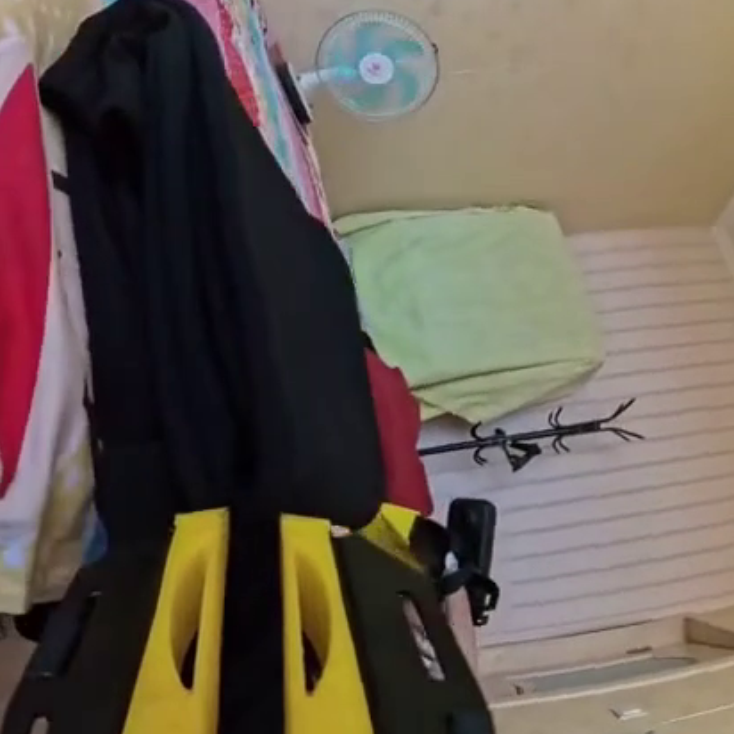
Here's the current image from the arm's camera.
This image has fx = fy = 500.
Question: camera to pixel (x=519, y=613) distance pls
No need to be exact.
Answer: 2.1 meters.

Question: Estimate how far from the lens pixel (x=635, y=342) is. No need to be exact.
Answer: 2.4 meters.

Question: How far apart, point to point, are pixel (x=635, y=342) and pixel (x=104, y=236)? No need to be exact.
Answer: 2.6 meters.

